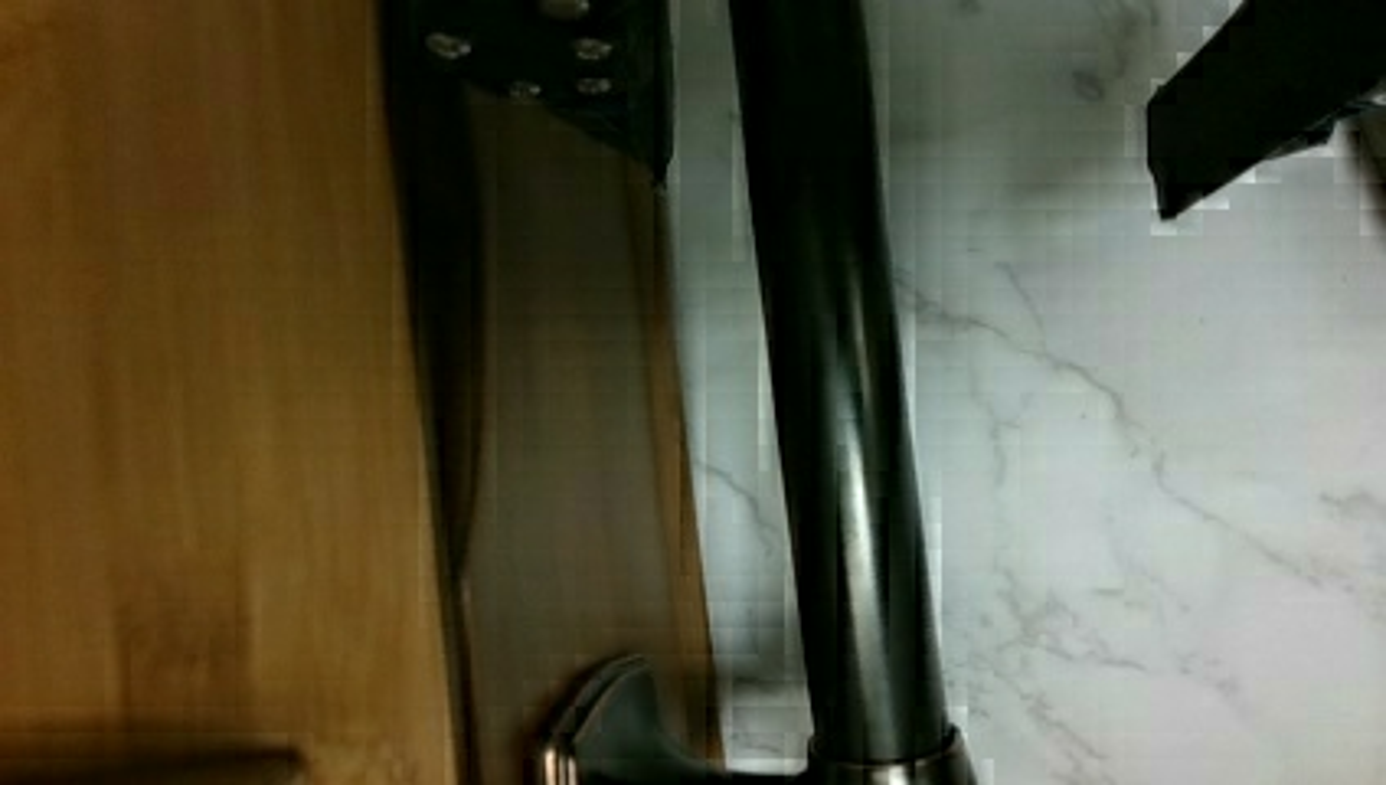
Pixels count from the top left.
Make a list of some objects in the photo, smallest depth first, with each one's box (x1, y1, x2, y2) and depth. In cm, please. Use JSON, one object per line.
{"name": "brown wooden cabinet", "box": [0, 0, 709, 785], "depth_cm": 13.3}
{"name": "black metal tube", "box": [729, 0, 951, 762], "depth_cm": 15.7}

